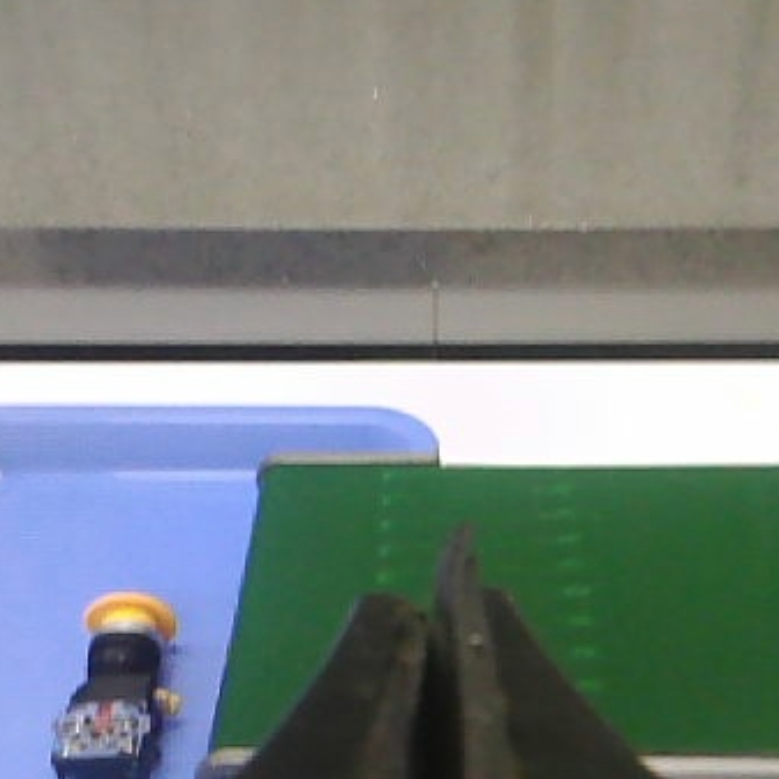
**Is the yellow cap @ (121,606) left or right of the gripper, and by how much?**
left by 124 millimetres

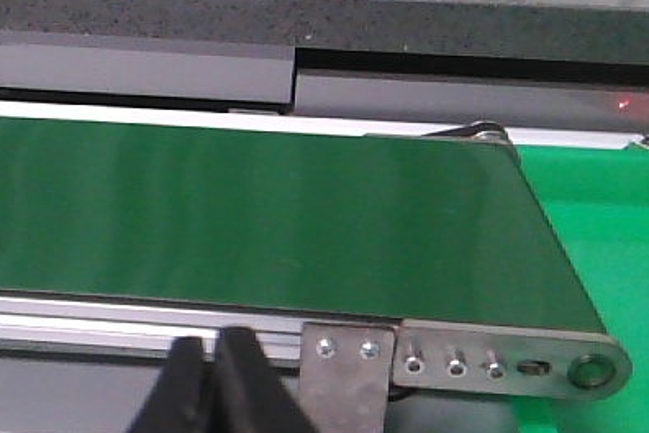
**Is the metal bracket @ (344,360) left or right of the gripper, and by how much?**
right by 48 millimetres

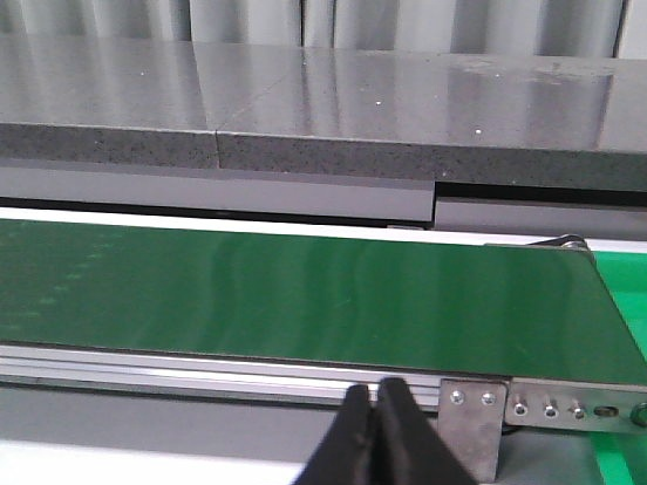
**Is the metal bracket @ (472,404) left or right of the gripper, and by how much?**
right by 49 millimetres

